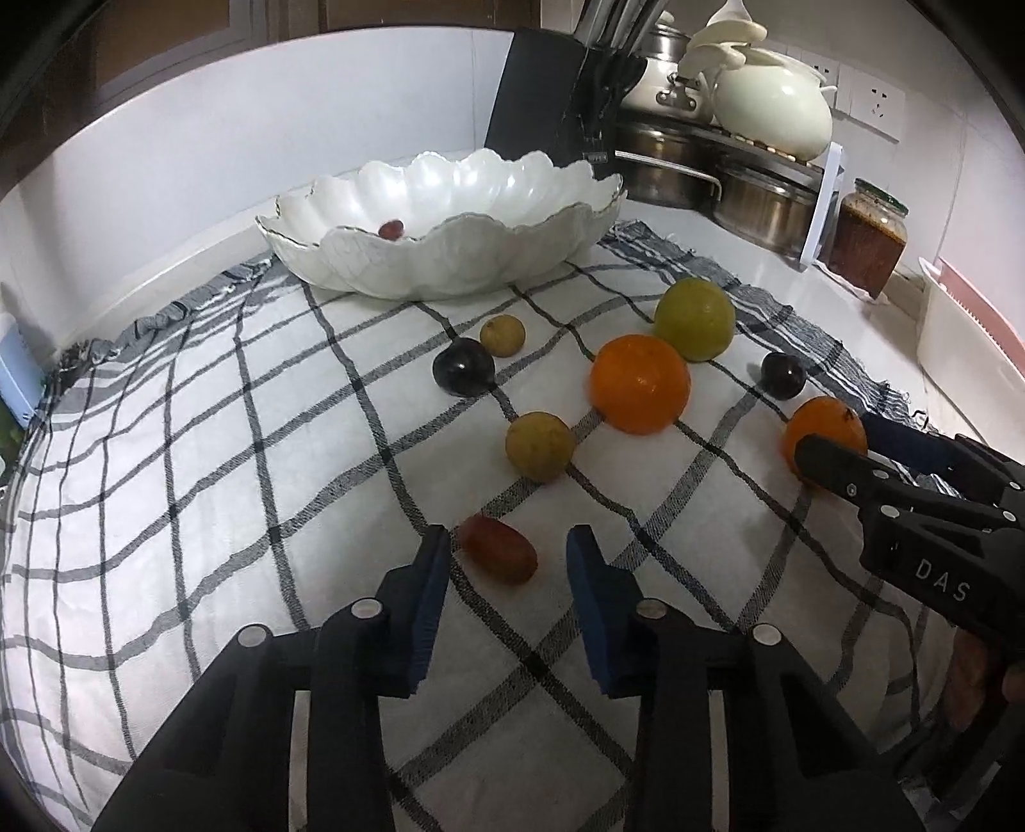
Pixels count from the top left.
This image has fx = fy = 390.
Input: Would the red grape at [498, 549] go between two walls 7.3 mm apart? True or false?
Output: False
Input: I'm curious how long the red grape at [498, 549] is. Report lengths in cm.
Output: Approximately 2.9 cm.
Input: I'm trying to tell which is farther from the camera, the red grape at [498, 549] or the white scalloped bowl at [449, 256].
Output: Looks like the white scalloped bowl.
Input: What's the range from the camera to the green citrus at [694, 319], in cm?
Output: Roughly 18.5 cm from the viewpoint.
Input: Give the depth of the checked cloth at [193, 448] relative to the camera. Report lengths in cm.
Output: It's roughly 16.4 cm from the lens.
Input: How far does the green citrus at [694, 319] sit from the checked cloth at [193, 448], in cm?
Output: They're about 27.9 cm apart.
